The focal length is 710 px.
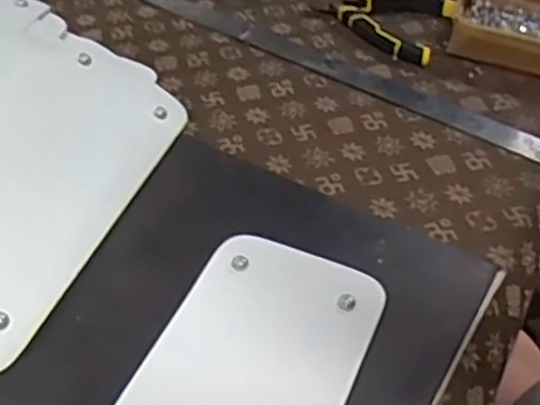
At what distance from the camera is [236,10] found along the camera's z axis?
2.458ft

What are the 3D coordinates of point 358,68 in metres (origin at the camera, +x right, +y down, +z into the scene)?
(0.085, -0.128, 0.685)

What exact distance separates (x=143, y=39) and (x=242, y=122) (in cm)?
16.0

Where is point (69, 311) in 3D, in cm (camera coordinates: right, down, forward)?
(-13.1, 7.2, 46.3)

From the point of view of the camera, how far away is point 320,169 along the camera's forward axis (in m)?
0.584

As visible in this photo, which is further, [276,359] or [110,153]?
[110,153]

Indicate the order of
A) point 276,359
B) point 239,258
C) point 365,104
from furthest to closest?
point 365,104
point 239,258
point 276,359

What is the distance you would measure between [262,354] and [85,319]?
12.0cm

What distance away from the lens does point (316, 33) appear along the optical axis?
2.388 feet

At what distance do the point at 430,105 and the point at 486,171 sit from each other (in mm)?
92

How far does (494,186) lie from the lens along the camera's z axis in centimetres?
57.7

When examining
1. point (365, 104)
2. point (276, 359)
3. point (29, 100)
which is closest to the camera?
point (276, 359)

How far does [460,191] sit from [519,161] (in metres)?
0.070

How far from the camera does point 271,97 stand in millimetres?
649

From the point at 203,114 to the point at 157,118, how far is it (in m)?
0.047

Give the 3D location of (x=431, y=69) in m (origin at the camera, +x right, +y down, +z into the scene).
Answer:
(0.154, -0.127, 0.688)

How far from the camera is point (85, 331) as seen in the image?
0.461 meters

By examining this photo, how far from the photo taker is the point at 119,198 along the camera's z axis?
0.530 m

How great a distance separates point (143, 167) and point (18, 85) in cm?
11.7

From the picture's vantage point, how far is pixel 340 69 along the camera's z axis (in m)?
0.680

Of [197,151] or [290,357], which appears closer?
[290,357]

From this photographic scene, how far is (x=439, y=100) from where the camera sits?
65.5 cm

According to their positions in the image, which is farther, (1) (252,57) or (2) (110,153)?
(1) (252,57)
